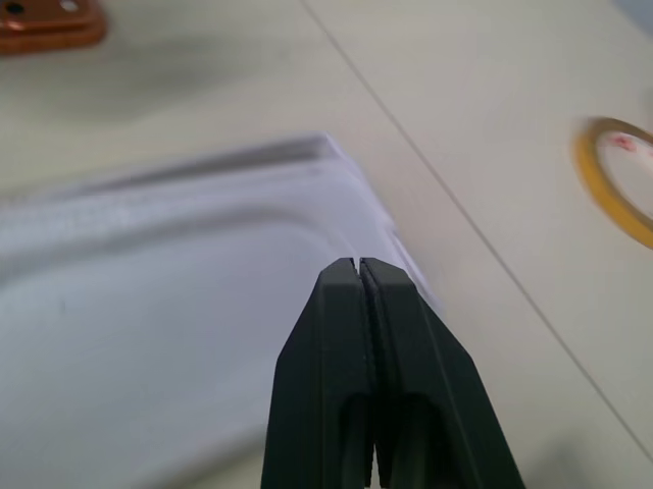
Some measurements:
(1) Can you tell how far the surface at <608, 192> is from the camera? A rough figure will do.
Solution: Approximately 10 inches.
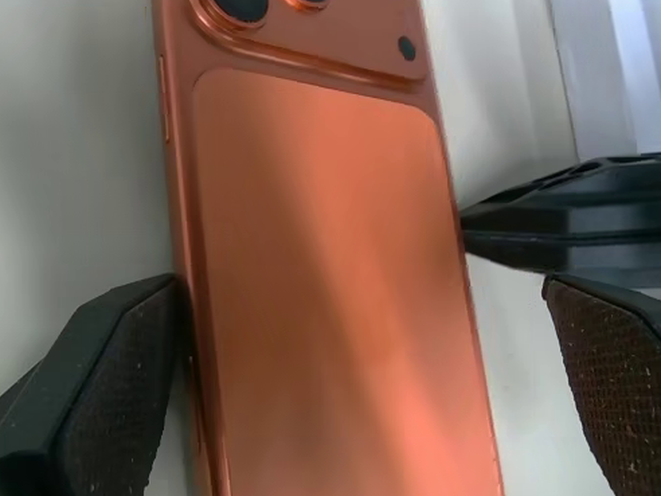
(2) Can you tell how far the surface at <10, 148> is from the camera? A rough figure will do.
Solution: Approximately 4 inches.
